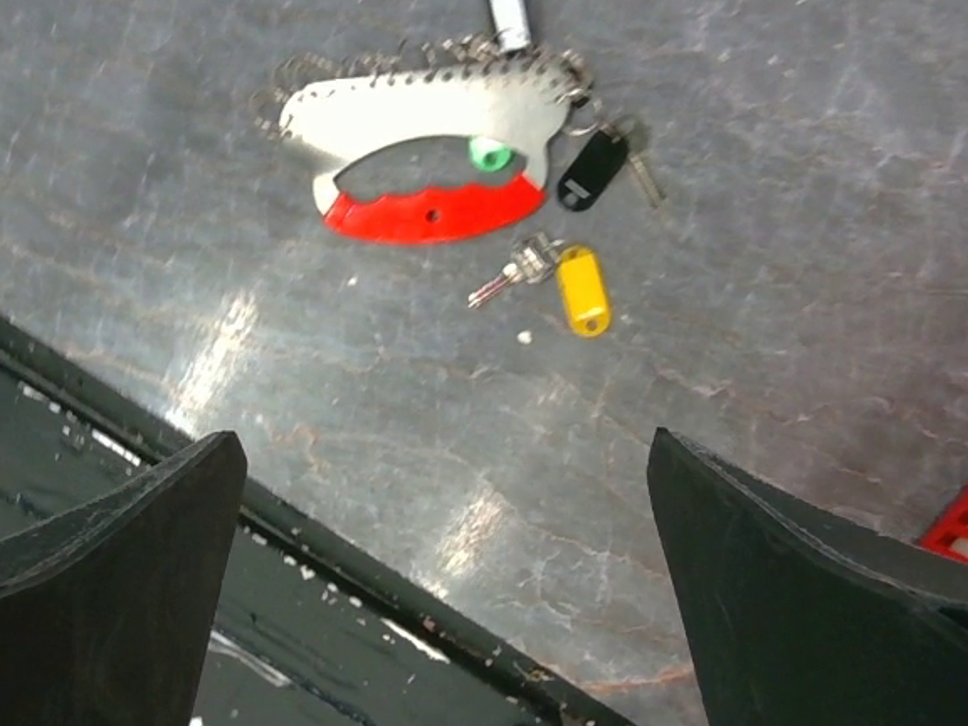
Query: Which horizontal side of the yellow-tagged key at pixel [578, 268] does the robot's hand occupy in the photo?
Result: left
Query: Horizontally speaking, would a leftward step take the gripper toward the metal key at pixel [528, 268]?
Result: no
